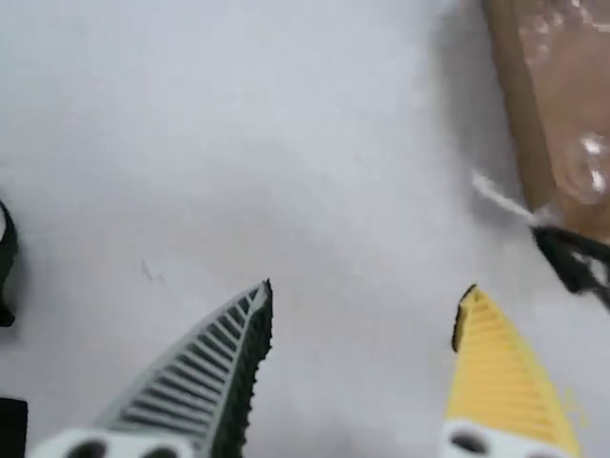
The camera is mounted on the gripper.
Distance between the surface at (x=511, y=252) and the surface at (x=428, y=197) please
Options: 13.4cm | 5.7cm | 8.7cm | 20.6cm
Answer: 5.7cm
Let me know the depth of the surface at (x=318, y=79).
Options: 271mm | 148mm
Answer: 271mm
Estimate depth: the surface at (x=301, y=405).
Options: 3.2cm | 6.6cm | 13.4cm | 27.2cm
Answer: 27.2cm
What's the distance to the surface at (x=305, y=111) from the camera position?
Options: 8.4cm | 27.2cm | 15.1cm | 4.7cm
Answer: 27.2cm
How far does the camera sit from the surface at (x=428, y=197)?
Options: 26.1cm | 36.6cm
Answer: 26.1cm
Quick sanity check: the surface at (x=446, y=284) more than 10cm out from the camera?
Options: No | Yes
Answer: Yes
